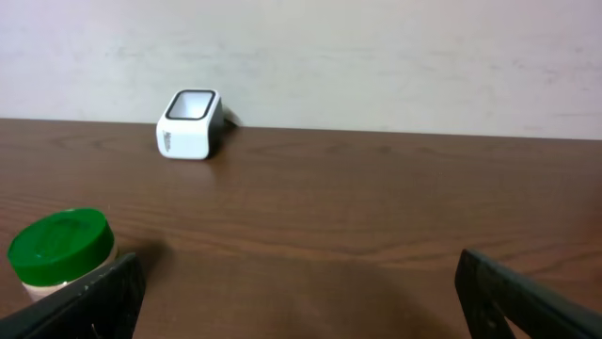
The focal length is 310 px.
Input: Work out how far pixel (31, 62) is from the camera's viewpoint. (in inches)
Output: approximately 24.0 in
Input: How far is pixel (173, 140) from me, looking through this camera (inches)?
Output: approximately 19.0 in
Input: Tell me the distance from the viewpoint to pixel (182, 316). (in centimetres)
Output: approximately 26.2 cm
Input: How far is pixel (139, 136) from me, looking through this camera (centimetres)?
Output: approximately 58.4 cm
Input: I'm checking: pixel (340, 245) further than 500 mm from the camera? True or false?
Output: false
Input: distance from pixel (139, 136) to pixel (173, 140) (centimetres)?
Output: approximately 14.8 cm
